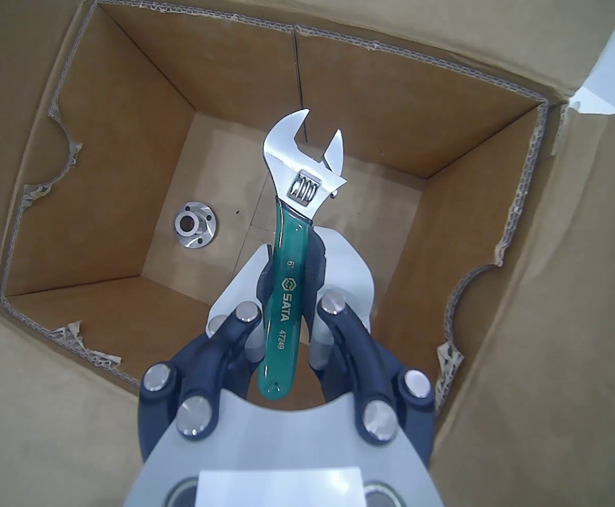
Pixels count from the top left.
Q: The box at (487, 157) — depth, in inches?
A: Close to 6.6 in.
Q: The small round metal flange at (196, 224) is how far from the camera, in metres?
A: Looks like 0.274 m.
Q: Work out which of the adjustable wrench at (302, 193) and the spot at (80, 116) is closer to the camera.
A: The adjustable wrench at (302, 193) is nearer.
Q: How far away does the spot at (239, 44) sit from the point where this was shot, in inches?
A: About 5.9 in from the camera.
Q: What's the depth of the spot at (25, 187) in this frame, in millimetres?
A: The spot at (25, 187) sits about 150 mm away.
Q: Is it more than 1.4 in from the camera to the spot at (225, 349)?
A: Yes
